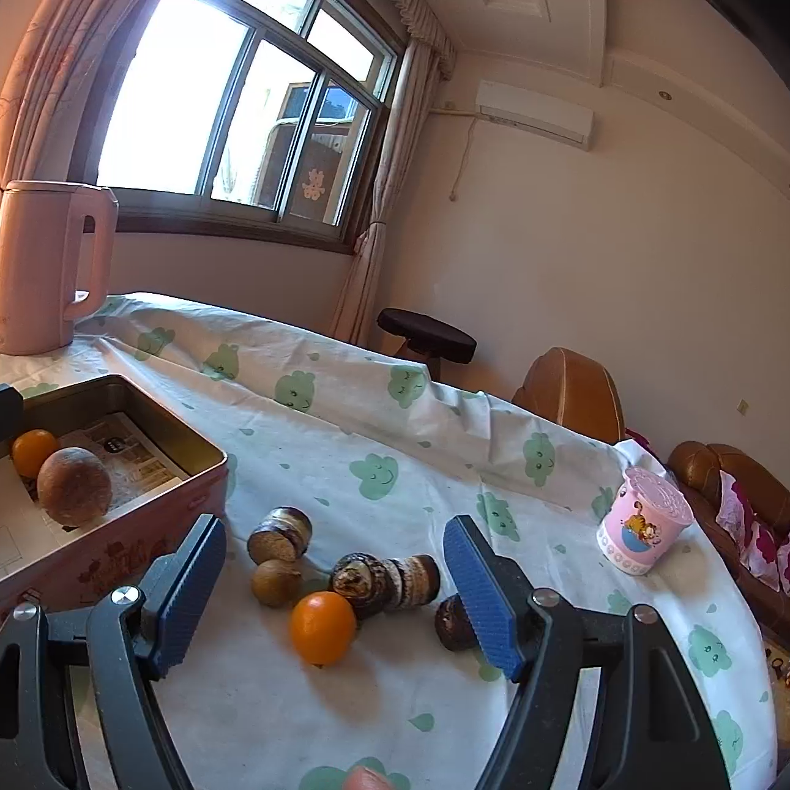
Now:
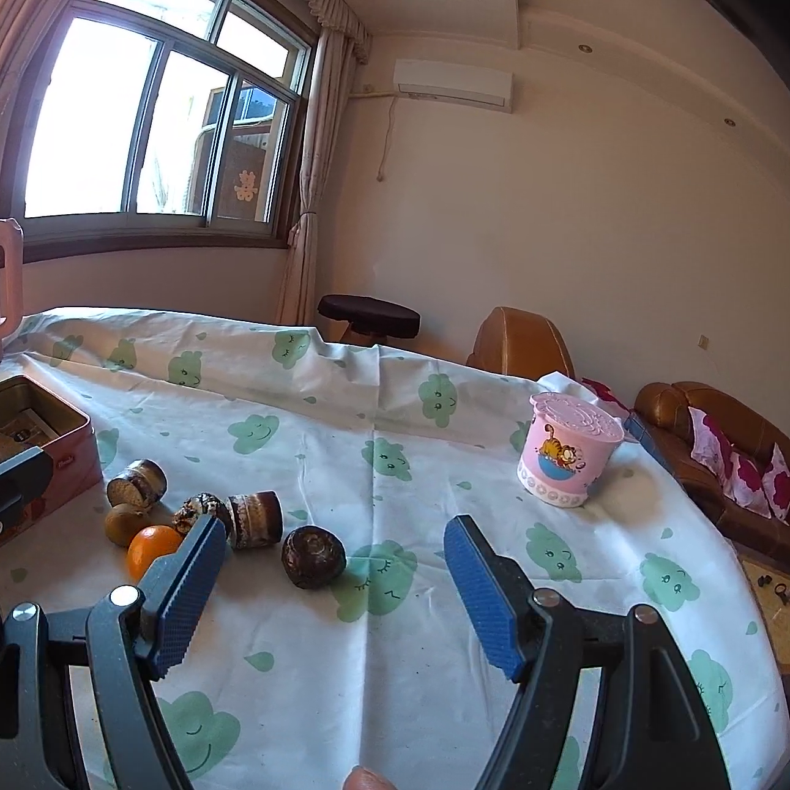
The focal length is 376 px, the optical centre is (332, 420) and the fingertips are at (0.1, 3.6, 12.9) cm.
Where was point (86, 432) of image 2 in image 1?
[224, 470]
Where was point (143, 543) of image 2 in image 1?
[312, 613]
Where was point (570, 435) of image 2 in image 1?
[655, 515]
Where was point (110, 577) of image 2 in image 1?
[260, 642]
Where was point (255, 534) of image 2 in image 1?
[416, 599]
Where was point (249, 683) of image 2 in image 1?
[415, 743]
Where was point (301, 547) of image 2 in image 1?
[456, 614]
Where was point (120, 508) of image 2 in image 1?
[273, 566]
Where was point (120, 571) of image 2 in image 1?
[271, 634]
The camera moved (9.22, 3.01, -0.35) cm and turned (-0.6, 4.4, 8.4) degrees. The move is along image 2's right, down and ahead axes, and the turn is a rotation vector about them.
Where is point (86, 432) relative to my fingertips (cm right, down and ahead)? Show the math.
In image 1: (224, 470)
Lens distortion: too large to triangulate
Estimated depth: about 22.0 cm
Right of the camera: about -17.1 cm
Down from the camera: about 0.9 cm
Offset = (right, down, depth) - fingertips = (-17.1, 0.9, 22.0) - (0.1, 3.6, 12.9) = (-17.2, -2.7, 9.1) cm
Would the fingertips close on that exact spot? no
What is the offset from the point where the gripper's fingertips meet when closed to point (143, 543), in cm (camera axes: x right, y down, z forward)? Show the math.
In image 1: (312, 613)
Lens distortion: too large to triangulate
Estimated depth: about 17.2 cm
Right of the camera: about -9.9 cm
Down from the camera: about 6.5 cm
Offset = (right, down, depth) - fingertips = (-9.9, 6.5, 17.2) - (0.1, 3.6, 12.9) = (-10.0, 2.9, 4.3) cm
Would the fingertips close on that exact spot? no
